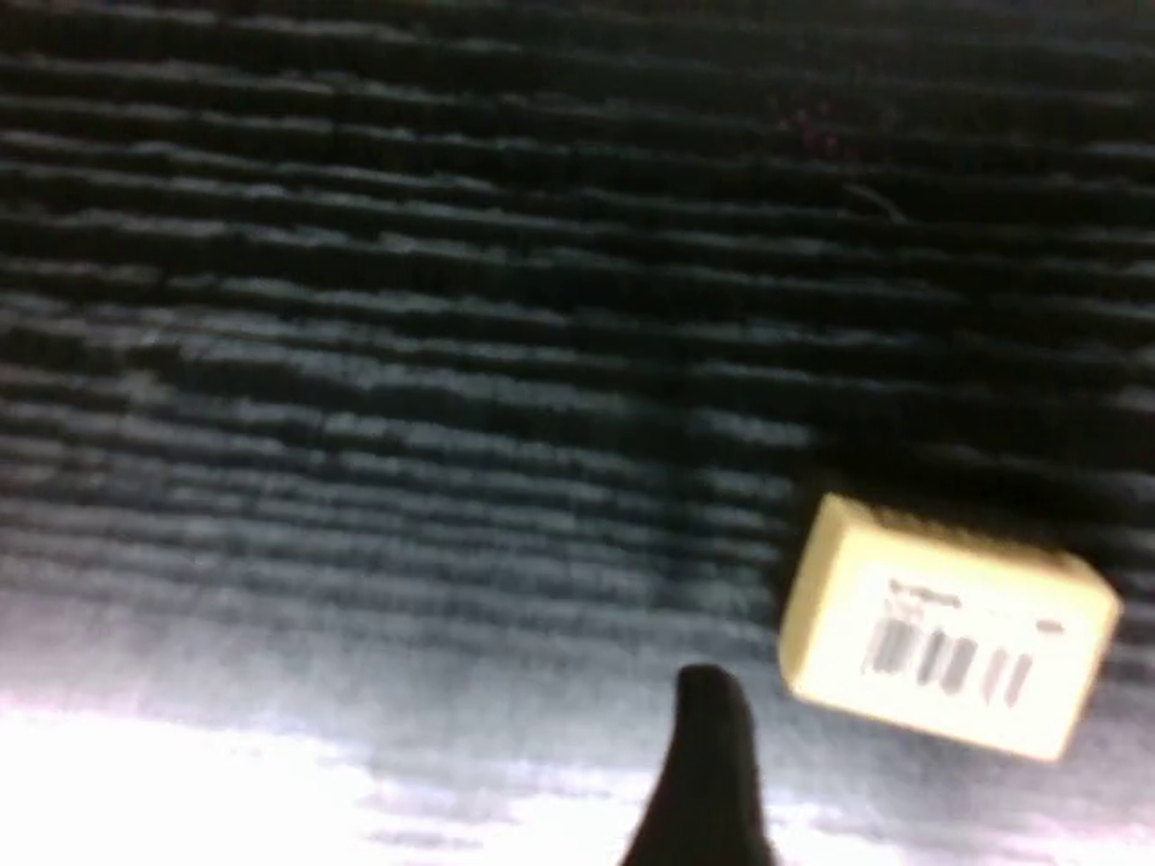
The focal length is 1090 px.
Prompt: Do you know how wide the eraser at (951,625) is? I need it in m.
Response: 0.025 m

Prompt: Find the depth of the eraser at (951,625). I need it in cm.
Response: 13.3 cm

